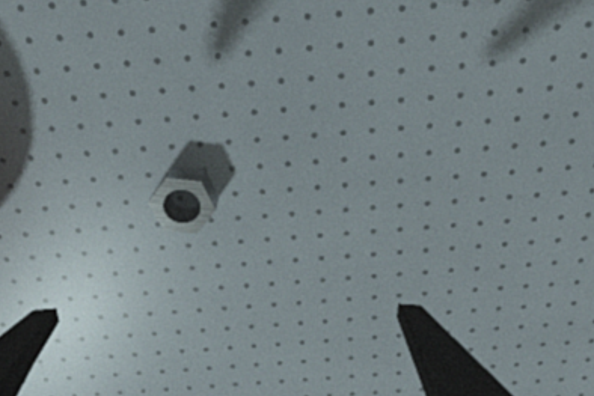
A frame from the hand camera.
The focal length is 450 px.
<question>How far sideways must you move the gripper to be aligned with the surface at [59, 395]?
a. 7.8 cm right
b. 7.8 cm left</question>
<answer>b</answer>
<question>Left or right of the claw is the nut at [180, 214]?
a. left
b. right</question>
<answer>a</answer>
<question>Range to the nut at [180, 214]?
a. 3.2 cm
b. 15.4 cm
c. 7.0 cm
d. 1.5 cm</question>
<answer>b</answer>
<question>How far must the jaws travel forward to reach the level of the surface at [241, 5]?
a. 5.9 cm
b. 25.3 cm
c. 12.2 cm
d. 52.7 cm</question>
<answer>a</answer>
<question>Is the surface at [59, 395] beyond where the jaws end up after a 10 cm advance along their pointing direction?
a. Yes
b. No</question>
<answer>b</answer>
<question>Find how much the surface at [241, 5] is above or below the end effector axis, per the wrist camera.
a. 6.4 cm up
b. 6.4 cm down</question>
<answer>a</answer>
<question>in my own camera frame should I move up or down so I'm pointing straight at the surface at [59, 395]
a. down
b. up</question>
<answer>a</answer>
